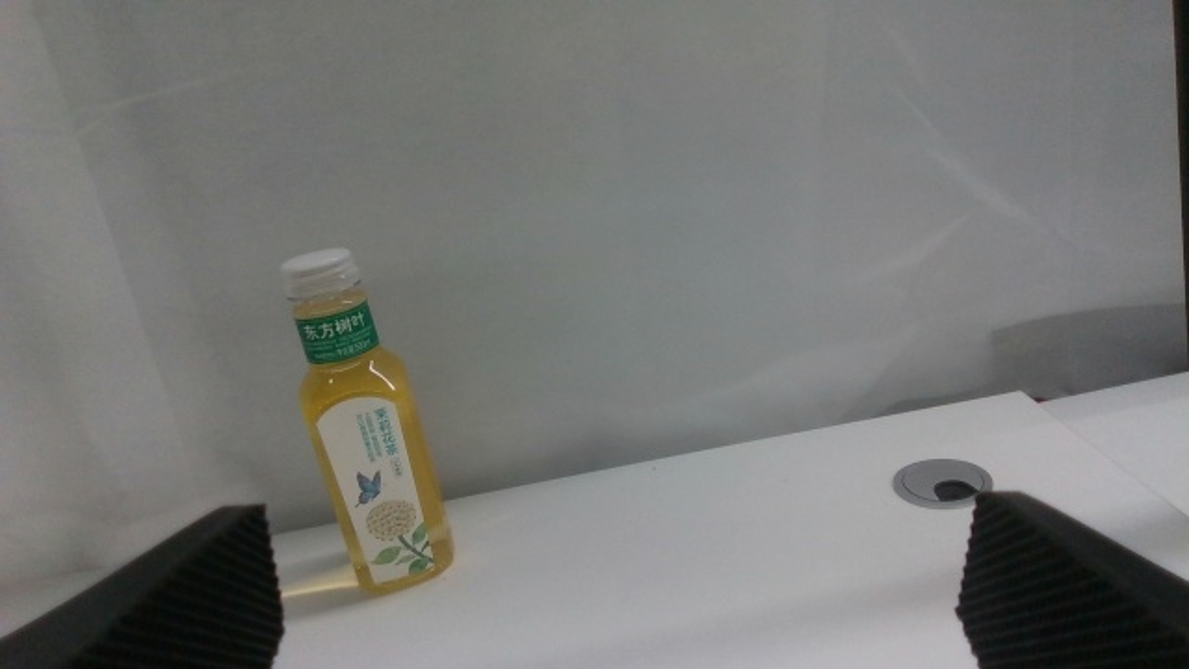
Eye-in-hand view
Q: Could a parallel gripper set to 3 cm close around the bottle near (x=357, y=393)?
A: no
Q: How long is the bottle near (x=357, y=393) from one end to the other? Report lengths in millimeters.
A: The estimated length of the bottle near (x=357, y=393) is 213 mm.
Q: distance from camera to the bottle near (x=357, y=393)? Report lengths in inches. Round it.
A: The estimated depth of the bottle near (x=357, y=393) from the camera is 19 in.
